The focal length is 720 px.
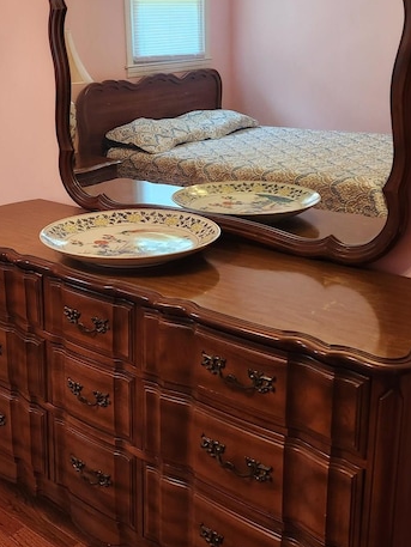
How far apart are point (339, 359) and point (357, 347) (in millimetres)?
42

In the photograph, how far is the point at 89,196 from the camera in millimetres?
2295

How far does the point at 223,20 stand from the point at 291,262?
2.21ft

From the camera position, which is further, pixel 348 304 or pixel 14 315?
pixel 14 315

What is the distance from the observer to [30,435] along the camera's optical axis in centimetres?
207

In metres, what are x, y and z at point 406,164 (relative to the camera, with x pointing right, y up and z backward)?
(0.45, 0.25, -1.61)

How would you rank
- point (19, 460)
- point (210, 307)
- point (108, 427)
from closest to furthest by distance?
1. point (210, 307)
2. point (108, 427)
3. point (19, 460)

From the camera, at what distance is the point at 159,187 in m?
2.10

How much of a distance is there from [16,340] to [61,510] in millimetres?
579

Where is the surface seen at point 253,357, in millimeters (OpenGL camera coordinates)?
(94, -165, -1444)

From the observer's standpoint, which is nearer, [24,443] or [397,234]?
[397,234]

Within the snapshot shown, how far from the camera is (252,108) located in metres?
1.87

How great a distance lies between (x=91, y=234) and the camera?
2.00 metres

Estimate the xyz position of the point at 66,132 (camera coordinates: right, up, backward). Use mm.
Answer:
(-457, 465, -2303)

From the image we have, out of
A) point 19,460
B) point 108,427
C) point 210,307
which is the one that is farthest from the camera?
point 19,460

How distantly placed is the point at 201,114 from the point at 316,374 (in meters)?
0.88

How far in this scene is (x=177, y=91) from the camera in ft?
6.52

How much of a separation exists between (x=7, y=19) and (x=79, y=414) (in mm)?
1426

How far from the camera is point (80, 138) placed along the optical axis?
227 cm

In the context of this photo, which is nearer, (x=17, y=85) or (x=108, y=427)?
(x=108, y=427)

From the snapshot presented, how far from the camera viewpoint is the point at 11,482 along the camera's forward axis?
7.60ft

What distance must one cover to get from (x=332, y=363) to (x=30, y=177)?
62.9 inches

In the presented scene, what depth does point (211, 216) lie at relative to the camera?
196 cm
